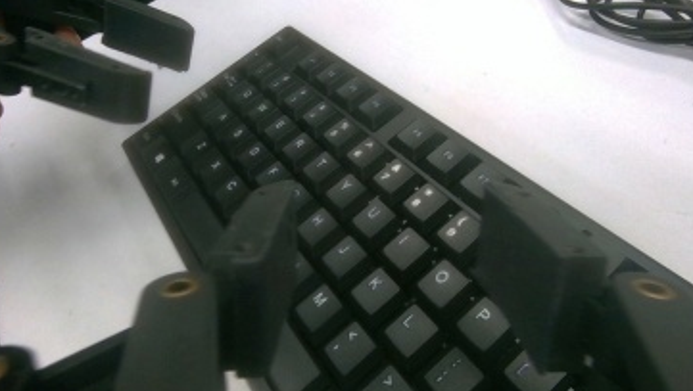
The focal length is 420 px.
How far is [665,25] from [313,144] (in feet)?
0.60

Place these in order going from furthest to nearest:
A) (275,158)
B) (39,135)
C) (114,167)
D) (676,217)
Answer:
(39,135) > (114,167) > (275,158) > (676,217)

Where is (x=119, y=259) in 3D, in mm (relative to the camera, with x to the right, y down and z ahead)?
(-116, 33, 215)

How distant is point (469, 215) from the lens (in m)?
0.16

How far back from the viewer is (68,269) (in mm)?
220

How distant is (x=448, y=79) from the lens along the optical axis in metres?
0.23

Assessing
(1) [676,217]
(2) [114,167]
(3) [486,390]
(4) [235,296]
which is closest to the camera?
(4) [235,296]

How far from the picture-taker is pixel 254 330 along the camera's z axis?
0.233 feet

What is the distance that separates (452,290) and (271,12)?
0.27 meters

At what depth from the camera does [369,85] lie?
211mm

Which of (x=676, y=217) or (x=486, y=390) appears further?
(x=676, y=217)

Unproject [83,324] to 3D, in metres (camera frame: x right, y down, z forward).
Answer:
(-0.124, 0.061, 0.198)

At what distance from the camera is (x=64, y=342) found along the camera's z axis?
0.640ft

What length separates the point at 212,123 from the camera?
0.23 meters

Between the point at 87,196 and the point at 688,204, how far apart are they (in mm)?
301

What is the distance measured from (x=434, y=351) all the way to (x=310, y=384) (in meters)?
0.04

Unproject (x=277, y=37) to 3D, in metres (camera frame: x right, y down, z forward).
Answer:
(-0.043, -0.099, 0.257)

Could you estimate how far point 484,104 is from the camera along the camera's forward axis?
0.705 feet

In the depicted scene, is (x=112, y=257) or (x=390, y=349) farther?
(x=112, y=257)

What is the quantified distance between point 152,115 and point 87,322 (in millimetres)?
141

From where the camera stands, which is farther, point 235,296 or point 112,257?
point 112,257

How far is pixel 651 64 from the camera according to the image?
0.20m

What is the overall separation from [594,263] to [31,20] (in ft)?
0.81
